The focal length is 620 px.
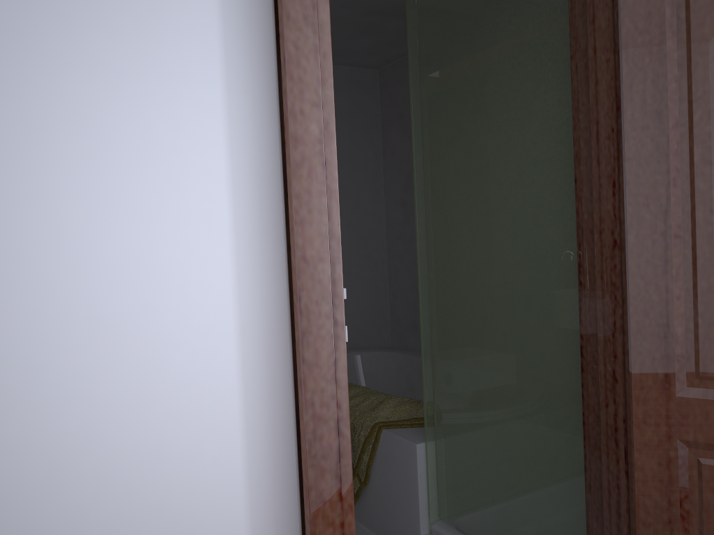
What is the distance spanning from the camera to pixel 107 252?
837 millimetres

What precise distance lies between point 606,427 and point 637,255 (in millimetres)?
400

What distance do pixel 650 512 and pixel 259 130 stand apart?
43.8 inches

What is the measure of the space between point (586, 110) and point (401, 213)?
8.57 ft

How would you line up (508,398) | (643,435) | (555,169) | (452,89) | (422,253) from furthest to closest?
(422,253) → (452,89) → (508,398) → (555,169) → (643,435)

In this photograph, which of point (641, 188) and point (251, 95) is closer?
point (251, 95)

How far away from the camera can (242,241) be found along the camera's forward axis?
36.7 inches

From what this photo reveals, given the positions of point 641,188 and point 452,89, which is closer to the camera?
point 641,188

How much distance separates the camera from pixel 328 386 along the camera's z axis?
0.95 meters

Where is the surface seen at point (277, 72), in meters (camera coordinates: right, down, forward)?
(-0.12, -0.30, 0.96)

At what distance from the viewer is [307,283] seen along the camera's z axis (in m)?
0.93

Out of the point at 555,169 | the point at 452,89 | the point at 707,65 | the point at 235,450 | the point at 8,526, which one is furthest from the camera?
the point at 452,89

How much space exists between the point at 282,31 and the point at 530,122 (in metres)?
0.99

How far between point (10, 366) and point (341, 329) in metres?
0.45

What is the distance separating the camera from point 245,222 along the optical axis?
0.93 metres

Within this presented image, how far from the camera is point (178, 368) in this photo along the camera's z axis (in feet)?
2.91

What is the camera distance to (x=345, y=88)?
403cm

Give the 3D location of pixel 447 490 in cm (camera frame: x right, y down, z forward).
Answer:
(31, 77, 213)

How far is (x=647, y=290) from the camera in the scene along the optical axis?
128 centimetres

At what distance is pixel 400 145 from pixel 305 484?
3.26 m

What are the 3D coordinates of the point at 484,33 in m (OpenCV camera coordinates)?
(0.38, -0.70, 1.84)

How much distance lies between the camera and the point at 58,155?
81 cm
